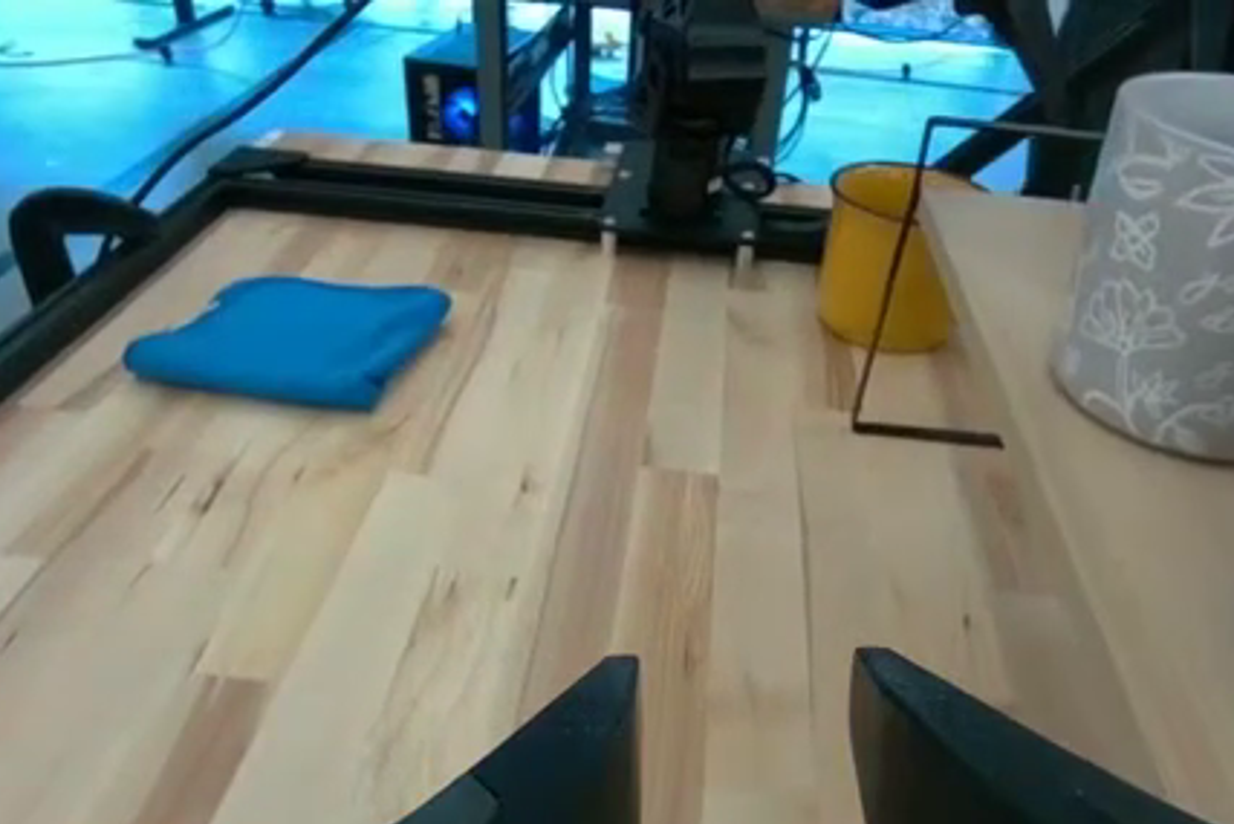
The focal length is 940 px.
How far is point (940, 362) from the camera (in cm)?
64.1
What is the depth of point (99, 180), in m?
2.797
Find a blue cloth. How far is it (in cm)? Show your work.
Position in the image: (296, 342)
Opposite edges: (155, 332), (421, 350)
Size in the image = √((421 − 155)² + (350 − 332)²) = 267 px
Physical size ≈ 15.6 cm
Depth = focal length × physical size / size in the image = 940 × 15.6 / 267 = 54.9 cm
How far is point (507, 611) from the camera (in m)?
0.427
